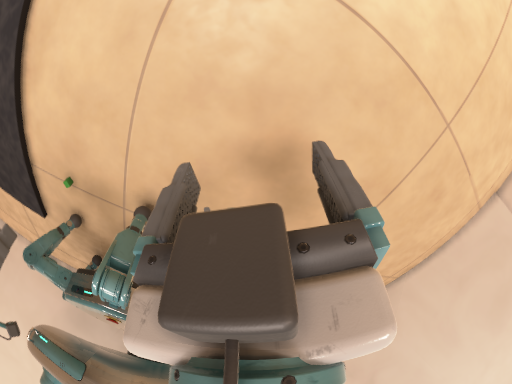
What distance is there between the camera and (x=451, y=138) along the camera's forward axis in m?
0.324

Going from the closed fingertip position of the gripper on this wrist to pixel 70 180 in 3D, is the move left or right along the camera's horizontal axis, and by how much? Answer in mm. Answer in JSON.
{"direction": "left", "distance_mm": 495}

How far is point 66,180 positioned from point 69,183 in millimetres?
13

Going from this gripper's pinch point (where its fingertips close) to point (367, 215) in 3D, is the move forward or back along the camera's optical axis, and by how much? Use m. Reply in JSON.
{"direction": "back", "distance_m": 0.075}

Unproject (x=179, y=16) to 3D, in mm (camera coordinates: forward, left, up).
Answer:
(201, 113, 259)

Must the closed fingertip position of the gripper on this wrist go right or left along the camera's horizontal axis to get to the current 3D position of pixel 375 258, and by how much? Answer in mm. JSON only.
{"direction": "right", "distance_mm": 44}

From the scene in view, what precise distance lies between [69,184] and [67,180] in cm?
1.2

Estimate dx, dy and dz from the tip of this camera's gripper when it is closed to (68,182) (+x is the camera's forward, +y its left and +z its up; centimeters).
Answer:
(21.2, 49.4, 0.5)

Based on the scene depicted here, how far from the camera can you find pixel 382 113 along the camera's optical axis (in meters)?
0.307

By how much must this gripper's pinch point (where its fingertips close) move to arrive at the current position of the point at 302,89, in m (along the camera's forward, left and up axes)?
(0.131, -0.077, 0.144)

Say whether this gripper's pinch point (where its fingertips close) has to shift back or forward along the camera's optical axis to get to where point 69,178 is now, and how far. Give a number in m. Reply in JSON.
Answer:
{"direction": "forward", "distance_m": 0.216}

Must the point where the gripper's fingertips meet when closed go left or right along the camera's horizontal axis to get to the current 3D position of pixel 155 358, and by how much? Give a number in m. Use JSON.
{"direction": "left", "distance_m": 0.030}

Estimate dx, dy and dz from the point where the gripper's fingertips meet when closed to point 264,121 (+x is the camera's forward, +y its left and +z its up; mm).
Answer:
(168, -17, 98)

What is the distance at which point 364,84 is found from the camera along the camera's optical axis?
274 mm

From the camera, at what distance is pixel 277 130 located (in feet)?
1.104

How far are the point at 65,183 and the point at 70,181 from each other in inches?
0.64

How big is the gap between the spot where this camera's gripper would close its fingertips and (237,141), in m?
0.206

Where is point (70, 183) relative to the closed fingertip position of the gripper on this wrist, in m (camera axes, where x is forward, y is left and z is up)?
(0.219, 0.493, 0.002)

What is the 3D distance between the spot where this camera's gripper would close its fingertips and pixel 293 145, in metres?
0.221

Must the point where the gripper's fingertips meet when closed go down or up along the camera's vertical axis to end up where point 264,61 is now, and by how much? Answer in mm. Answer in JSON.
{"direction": "up", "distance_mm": 176}
